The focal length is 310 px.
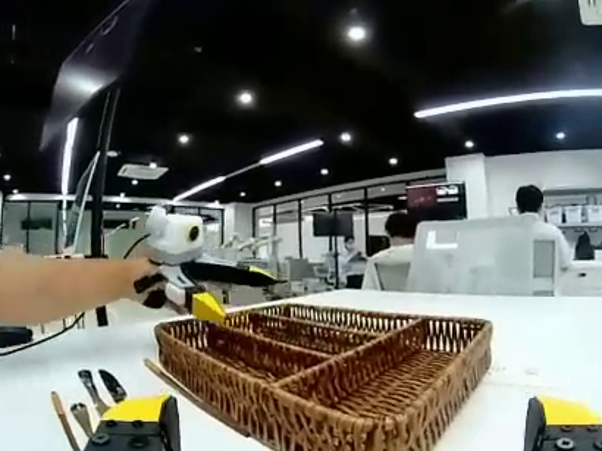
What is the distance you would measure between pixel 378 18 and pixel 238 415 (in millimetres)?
2763

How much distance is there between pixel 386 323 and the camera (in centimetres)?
39.6

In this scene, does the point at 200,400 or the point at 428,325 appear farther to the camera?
the point at 428,325

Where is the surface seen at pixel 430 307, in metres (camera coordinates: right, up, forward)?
(0.331, -0.208, 0.719)

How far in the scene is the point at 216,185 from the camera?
222.35 inches

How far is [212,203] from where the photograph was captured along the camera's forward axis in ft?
19.25

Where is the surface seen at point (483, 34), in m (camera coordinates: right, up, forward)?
(1.458, 1.725, 1.941)

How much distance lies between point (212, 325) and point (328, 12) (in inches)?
101.58

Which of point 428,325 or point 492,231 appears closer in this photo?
point 428,325

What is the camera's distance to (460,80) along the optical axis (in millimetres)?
2735

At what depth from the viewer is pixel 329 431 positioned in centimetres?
14.2

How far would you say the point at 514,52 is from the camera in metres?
2.01

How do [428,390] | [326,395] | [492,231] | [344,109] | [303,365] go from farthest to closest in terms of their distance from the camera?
1. [344,109]
2. [492,231]
3. [303,365]
4. [326,395]
5. [428,390]

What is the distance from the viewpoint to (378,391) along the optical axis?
0.823 ft

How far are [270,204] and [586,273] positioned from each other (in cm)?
515.8

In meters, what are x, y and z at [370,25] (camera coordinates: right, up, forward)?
(0.519, 1.755, 2.225)

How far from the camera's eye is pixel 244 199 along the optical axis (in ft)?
19.22

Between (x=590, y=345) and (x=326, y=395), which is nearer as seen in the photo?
(x=326, y=395)

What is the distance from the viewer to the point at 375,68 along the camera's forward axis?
2.84m

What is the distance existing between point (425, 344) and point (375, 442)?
0.26 metres

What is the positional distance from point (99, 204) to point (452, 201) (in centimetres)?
297.5

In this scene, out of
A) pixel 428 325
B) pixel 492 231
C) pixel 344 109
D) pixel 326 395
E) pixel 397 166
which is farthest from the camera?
pixel 397 166

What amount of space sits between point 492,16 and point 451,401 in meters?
2.75
